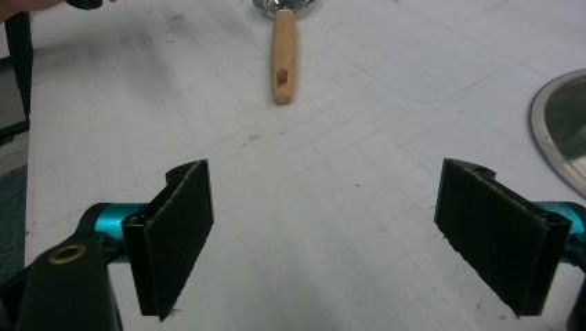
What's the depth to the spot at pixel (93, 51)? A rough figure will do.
13 inches
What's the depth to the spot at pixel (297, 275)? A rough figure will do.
6 inches
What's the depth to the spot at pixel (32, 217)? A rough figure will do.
8 inches
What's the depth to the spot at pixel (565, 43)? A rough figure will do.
10 inches
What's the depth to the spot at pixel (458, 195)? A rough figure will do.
4 inches
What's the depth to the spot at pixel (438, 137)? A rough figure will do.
8 inches
